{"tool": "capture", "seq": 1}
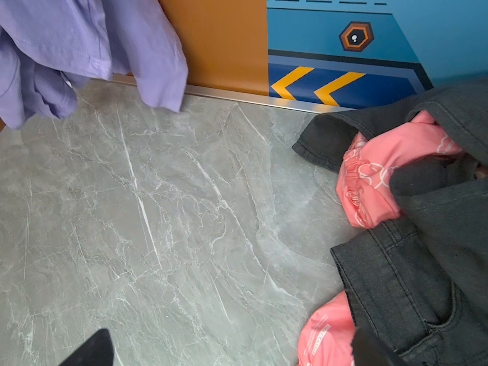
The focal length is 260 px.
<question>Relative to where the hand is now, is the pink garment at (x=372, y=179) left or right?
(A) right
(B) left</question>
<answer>(A)</answer>
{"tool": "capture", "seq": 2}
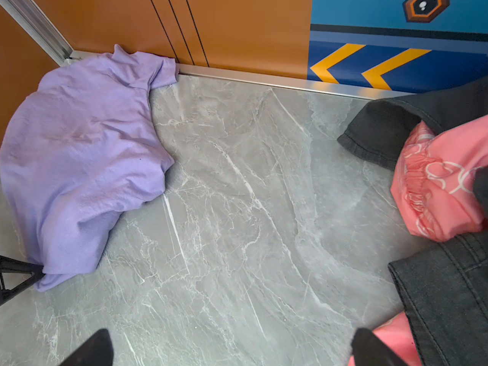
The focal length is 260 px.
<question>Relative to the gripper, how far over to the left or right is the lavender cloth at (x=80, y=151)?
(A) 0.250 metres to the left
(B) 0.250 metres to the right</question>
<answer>(A)</answer>
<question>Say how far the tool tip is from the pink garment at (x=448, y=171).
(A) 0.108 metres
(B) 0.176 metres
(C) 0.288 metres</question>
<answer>(C)</answer>
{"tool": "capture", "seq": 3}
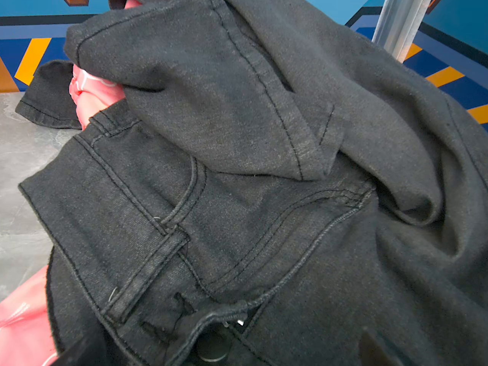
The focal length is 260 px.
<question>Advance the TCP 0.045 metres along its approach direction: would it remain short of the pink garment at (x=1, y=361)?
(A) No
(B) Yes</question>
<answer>(A)</answer>
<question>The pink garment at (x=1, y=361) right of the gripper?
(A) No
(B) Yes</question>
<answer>(A)</answer>
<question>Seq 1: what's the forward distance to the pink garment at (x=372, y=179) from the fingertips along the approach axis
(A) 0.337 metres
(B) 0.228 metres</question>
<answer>(B)</answer>
